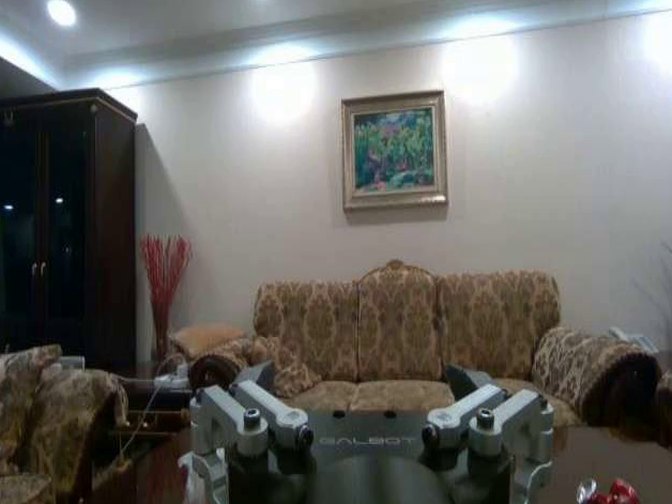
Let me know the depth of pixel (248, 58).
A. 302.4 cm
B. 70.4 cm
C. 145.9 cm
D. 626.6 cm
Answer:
A
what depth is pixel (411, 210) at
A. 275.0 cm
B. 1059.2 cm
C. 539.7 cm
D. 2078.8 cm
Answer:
A
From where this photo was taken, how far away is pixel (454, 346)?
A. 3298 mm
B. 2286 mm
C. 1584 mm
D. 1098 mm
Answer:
B
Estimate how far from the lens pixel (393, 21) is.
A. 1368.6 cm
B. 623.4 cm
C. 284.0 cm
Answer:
C
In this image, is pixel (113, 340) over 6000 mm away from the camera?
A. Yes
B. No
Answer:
B
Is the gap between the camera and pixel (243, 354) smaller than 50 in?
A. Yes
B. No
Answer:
B
